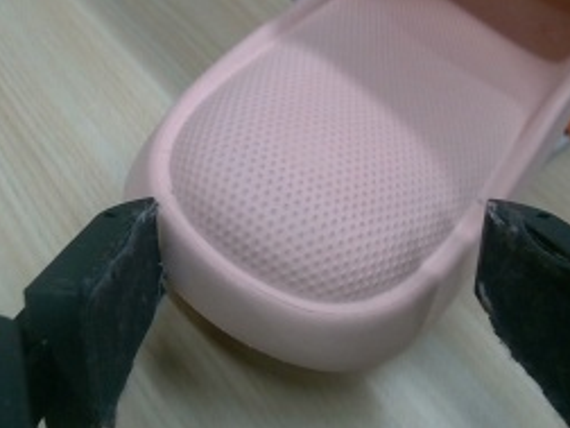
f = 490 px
> Please tell me whether the pink slipper seen at (374,152) or the surface at (403,80) is farther from the camera.
the surface at (403,80)
> Could you estimate how far the surface at (462,234) is from the camera? A rough figure will do.
approximately 100 mm
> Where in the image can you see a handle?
I don't see the handle anywhere in the frame.
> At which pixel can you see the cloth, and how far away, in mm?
I don't see the cloth anywhere in the frame.
